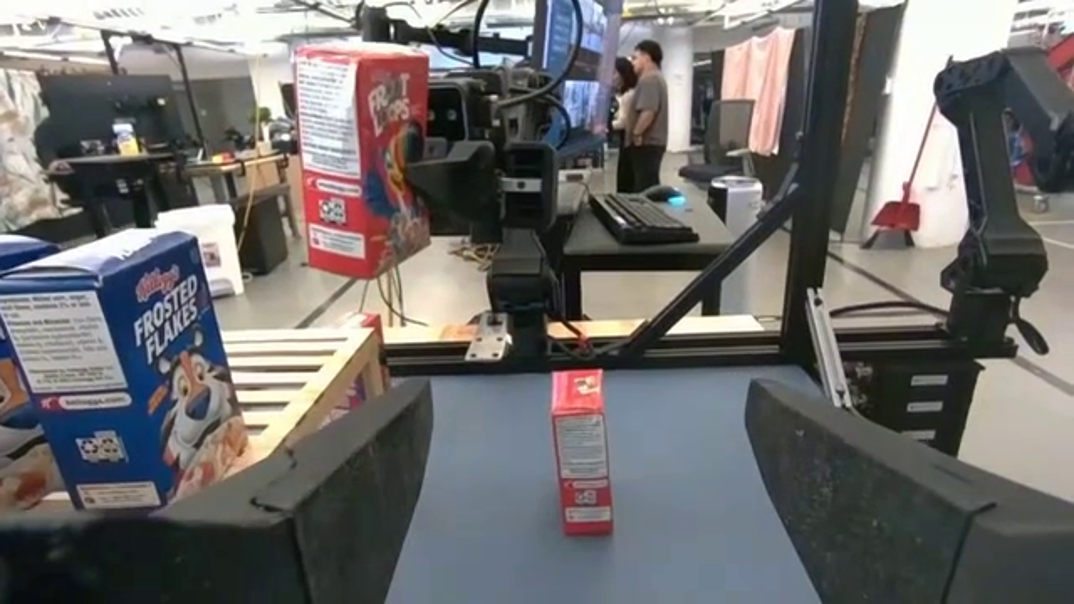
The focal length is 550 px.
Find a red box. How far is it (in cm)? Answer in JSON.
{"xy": [359, 83], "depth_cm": 27.1}
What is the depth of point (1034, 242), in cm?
63.7
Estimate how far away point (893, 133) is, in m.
3.635
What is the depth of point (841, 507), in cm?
7.8
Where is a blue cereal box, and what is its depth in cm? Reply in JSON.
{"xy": [106, 304], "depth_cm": 20.4}
